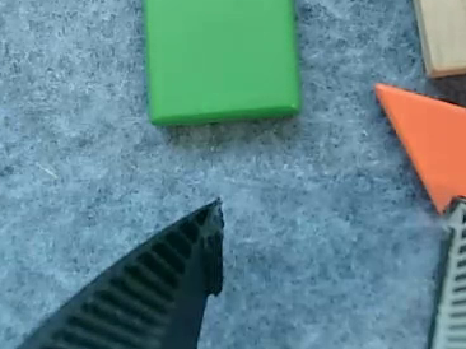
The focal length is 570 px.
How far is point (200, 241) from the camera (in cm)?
11.4
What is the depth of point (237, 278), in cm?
13.3
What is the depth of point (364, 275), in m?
0.129
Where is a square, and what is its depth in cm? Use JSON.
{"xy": [222, 42], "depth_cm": 12.9}
